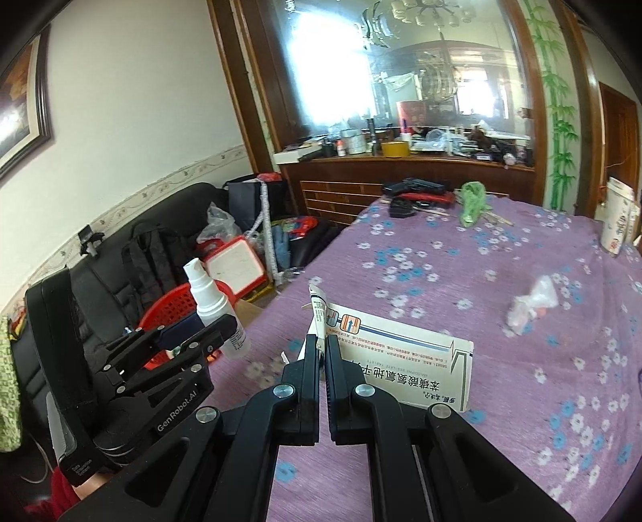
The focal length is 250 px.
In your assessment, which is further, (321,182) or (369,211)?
(321,182)

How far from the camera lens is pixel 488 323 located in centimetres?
27.1

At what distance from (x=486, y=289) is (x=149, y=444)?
429 mm

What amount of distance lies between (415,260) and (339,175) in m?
0.740

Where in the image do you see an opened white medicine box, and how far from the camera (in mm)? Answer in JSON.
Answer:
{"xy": [401, 361], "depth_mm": 130}

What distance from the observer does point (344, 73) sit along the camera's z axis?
87.7 centimetres

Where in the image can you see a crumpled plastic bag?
[530, 305]

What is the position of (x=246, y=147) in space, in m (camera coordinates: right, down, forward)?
(-0.429, -0.797, 1.329)

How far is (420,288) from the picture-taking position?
1.187 feet

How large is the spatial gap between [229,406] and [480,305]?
36.7 centimetres

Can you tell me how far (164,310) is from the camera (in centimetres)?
42.3

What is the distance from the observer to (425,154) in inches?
29.83

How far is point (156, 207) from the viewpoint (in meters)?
1.104

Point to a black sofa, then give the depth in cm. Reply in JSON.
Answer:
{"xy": [116, 247], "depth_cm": 90.0}

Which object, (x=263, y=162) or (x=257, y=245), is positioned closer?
(x=257, y=245)

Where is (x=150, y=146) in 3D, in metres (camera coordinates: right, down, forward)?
(-0.961, -0.757, 1.034)

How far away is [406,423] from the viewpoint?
0.212 feet

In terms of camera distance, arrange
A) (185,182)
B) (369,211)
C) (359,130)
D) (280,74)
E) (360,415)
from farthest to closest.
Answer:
(185,182) > (280,74) > (359,130) > (369,211) > (360,415)

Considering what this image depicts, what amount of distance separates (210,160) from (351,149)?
3.170ft

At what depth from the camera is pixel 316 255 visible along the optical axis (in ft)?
3.648
